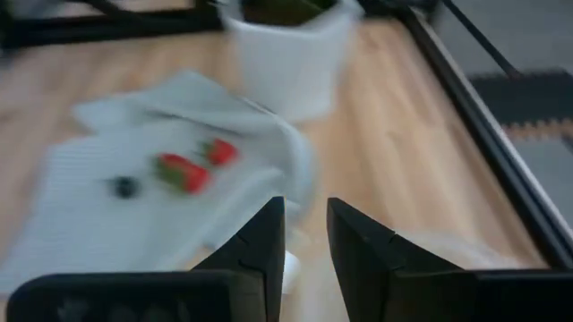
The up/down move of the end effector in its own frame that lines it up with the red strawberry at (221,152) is 5.4 cm down.
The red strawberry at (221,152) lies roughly 24.0 cm from the fingertips.
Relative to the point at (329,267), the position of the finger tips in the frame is higher.
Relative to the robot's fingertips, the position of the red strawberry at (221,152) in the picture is higher.
